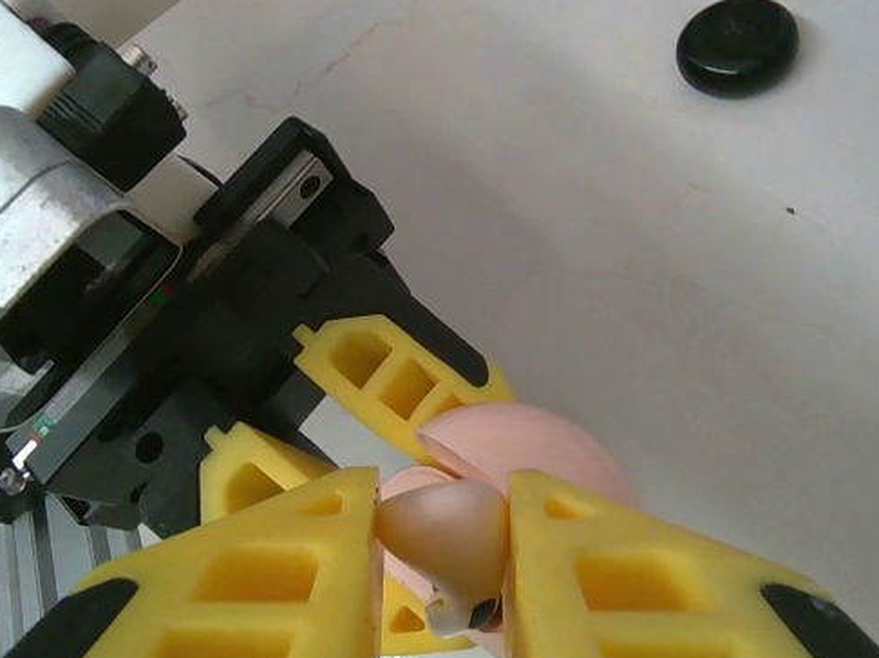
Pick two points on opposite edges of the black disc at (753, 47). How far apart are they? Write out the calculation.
Real size ~ 4.8 cm
Endpoints: (677, 47), (798, 47)
Size in pixels = 798 - 677 = 121 px
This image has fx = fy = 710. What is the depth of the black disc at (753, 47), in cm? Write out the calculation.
Depth = focal length * real size / size in pixels = 710 * 4.8 / 121 = 28.2 cm
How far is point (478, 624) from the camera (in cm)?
8.8
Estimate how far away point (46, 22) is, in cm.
10.9
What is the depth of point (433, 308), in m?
0.309
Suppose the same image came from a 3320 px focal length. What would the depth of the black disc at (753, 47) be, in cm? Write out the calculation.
Depth = focal length * real size / size in pixels = 3320 * 4.8 / 121 = 131.7 cm
